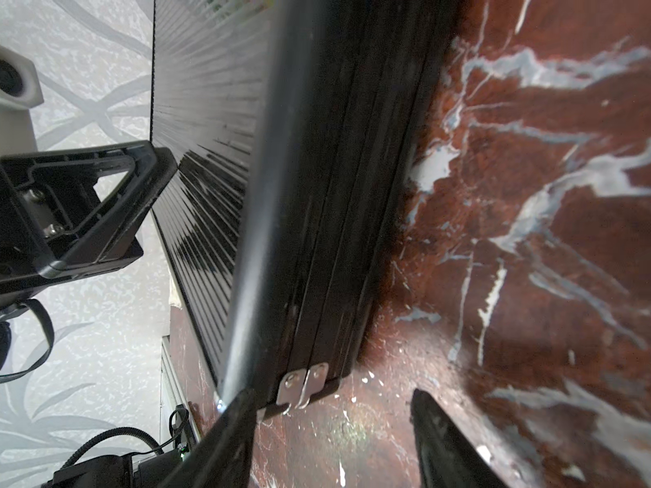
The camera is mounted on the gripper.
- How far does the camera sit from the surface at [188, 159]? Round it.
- about 17 centimetres
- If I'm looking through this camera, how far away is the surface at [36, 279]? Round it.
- about 16 centimetres
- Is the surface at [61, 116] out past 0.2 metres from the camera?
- yep
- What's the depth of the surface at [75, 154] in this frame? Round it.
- about 16 centimetres
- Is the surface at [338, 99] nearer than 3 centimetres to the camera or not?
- nope
